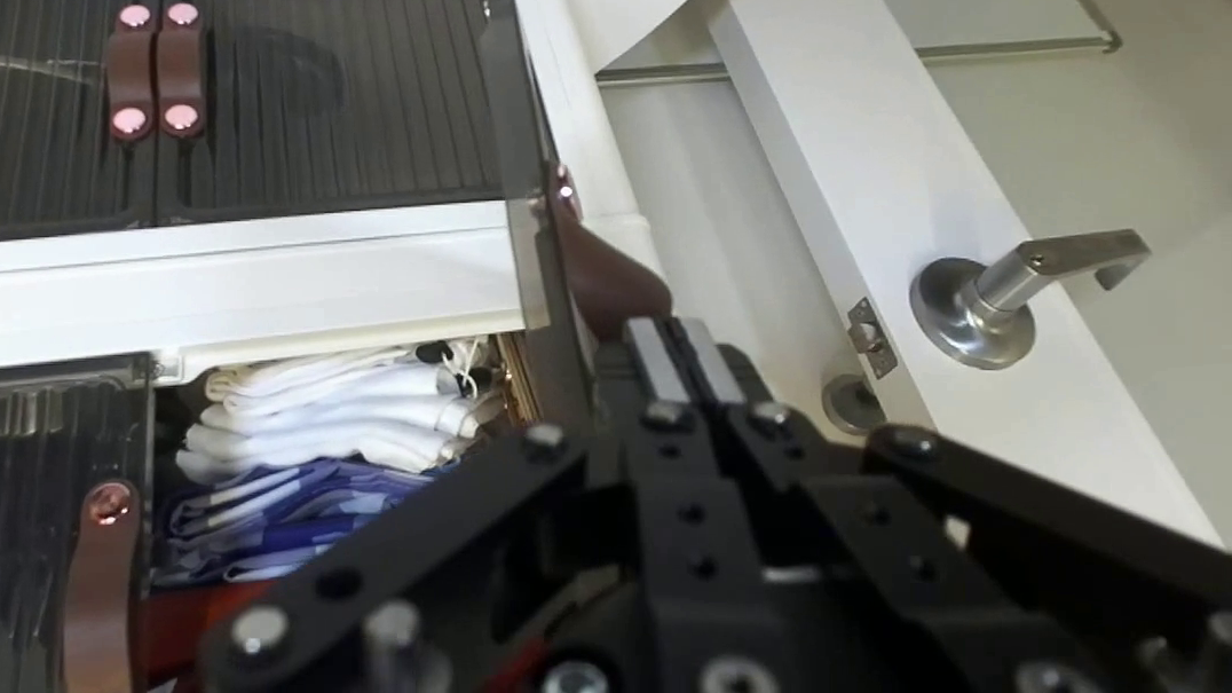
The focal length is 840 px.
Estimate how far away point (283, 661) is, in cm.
8.1
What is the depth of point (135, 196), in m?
0.382
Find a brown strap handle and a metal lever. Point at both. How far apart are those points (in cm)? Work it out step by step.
Brown strap handle: at (97, 656), depth ≈ 28.0 cm
Metal lever: at (968, 296), depth ≈ 64.1 cm
Gap in the image plane ≈ 50.1 cm
Depth gap = 64.1 - 28.0 = 36.1 cm
Total distance = √(gap in the image plane² + depth gap²) = √(50.1² + 36.1²) = 61.8 cm
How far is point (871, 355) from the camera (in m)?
0.674
